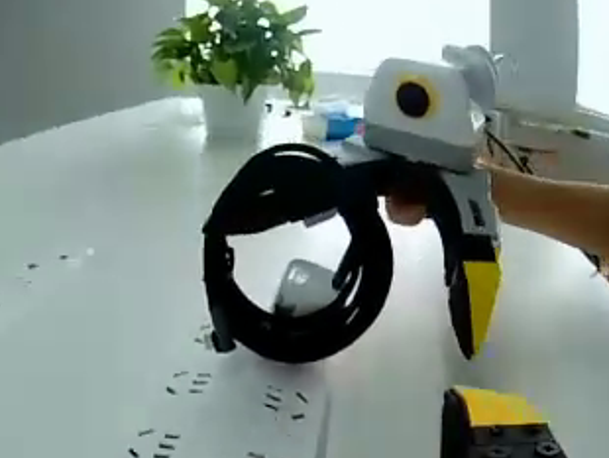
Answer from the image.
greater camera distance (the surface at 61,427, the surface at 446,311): surface at 446,311
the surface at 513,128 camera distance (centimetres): 207.4
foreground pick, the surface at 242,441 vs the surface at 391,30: surface at 242,441
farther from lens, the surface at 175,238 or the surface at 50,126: surface at 50,126
